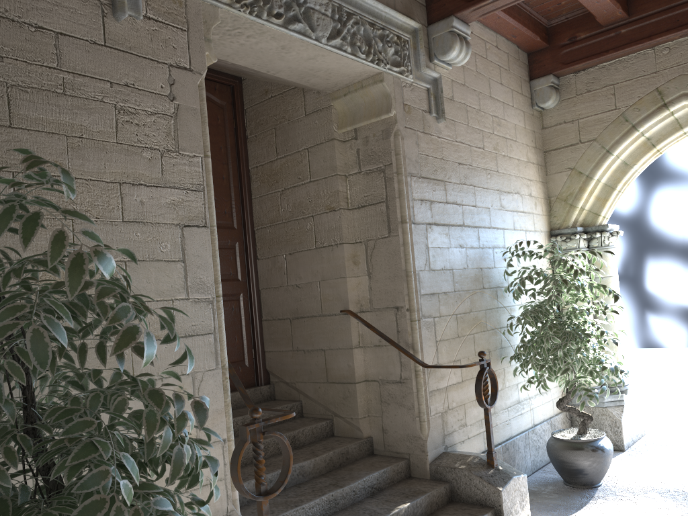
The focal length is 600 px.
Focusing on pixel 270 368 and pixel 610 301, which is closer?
pixel 270 368

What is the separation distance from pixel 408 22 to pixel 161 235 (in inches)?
82.7

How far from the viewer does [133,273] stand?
203 cm

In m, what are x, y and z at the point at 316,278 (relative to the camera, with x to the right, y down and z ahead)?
(-0.17, -0.04, 3.62)

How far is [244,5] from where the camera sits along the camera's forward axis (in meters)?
2.49

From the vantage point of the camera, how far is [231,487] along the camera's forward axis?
7.45 feet

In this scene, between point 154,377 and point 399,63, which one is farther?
point 399,63

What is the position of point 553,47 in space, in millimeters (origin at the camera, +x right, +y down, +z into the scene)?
(1624, -1850, 4619)

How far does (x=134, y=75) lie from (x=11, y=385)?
44.0 inches

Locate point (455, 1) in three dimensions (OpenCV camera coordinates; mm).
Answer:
(658, -1674, 3499)

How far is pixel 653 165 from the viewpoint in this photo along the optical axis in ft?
19.7

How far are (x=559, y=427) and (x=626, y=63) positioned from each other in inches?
109

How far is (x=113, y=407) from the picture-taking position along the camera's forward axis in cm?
113

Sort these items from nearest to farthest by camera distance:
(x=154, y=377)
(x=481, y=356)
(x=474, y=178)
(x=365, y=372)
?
(x=154, y=377)
(x=481, y=356)
(x=365, y=372)
(x=474, y=178)

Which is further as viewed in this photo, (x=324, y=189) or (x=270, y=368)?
(x=270, y=368)

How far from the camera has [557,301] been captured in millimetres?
3572

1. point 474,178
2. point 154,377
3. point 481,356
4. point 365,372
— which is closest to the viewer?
point 154,377

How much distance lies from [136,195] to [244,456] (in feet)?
5.24

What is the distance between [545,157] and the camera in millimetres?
4833

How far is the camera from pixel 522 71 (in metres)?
4.65

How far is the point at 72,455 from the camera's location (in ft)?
3.12

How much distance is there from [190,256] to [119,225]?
292 mm

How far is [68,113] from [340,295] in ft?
6.25
